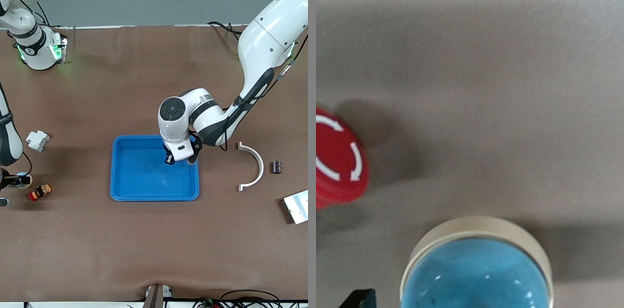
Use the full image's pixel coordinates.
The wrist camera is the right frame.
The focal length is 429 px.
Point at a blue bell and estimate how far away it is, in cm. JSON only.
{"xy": [476, 298], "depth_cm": 15.1}
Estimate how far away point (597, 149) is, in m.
0.169
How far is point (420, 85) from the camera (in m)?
0.160
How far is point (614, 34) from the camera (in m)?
0.156
